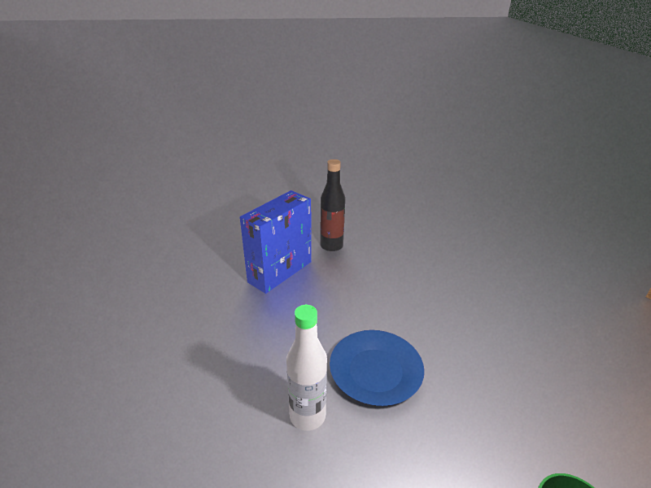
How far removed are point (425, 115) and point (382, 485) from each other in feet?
5.532

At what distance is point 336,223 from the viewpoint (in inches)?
41.45

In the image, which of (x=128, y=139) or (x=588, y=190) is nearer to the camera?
(x=588, y=190)

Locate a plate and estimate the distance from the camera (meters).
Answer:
[377, 368], 0.794 meters

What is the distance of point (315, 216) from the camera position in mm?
1237

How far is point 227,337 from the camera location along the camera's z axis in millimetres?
854

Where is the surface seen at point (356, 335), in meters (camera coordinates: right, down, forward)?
(0.061, 0.178, 0.841)

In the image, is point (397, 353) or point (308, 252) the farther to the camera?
point (308, 252)

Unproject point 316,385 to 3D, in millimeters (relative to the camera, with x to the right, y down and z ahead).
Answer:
(-13, 207, 635)

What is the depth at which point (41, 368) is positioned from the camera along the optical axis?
0.789 metres

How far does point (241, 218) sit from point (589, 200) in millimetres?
1088

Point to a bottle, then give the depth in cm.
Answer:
(307, 372), 61.5 cm

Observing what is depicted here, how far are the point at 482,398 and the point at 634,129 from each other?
1.714 metres

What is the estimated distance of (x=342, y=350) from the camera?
0.813 meters

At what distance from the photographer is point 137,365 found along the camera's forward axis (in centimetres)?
79.6

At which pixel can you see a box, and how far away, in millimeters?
[277,240], 921 millimeters

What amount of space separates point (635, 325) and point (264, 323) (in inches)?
30.20

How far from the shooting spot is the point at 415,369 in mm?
780

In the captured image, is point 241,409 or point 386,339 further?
point 386,339

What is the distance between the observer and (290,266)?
99.6 cm
